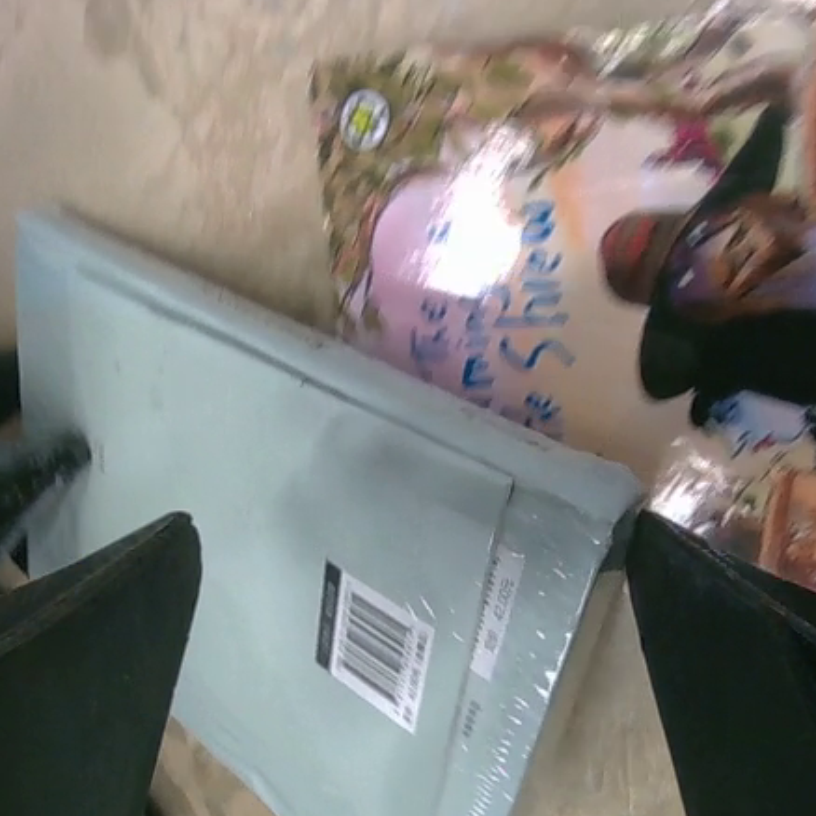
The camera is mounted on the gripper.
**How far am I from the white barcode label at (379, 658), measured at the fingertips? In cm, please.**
4 centimeters

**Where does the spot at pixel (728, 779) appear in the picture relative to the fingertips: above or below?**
below

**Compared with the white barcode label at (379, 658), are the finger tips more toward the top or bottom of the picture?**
top

